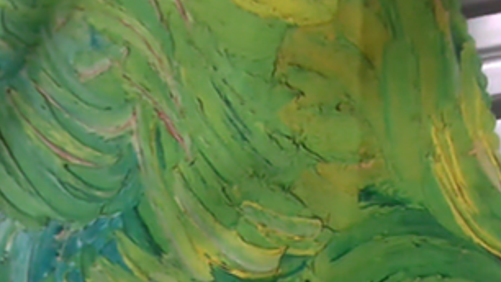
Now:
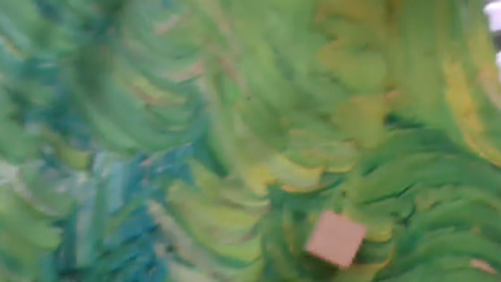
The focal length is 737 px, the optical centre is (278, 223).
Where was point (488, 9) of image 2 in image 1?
[485, 69]
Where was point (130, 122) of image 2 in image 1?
[44, 185]
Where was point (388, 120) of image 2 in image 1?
[363, 195]
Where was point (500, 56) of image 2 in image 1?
[498, 125]
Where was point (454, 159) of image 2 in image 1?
[440, 245]
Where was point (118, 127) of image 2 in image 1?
[29, 190]
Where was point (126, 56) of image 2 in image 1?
[42, 104]
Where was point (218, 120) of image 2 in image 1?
[155, 187]
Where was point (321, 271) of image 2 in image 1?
out of view
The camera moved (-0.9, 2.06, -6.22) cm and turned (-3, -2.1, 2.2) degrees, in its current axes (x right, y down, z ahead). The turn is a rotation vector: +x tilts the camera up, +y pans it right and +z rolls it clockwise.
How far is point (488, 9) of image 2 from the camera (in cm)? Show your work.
In image 1: (485, 69)
Lens distortion: small
Without the rotation = (485, 69) rotated by (3, 2.1, -2.2) degrees = (510, 18)
Shift in x = 510 - 488 = 22 px
Pixels from centre = 510 - 278 = 232 px
Depth = (focal length * move right - pixels from centre * move ahead) / shift = (737 * (-0.9) - 232 * (-6.22)) / 22 = (-663.3 - (-1443.04)) / 22 = 779.74 / 22 = 35.4 cm
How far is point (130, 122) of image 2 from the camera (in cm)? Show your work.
In image 1: (44, 185)
Lens distortion: small
Without the rotation = (44, 185) rotated by (3, 2.1, -2.2) degrees = (71, 155)
Shift in x = 71 - 130 = -59 px
Pixels from centre = 71 - 278 = -207 px
Depth = (focal length * move right - pixels from centre * move ahead) / shift = (737 * (-0.9) - (-207) * (-6.22)) / (-59) = (-663.3 - 1287.54) / (-59) = -1950.84 / (-59) = 33.1 cm
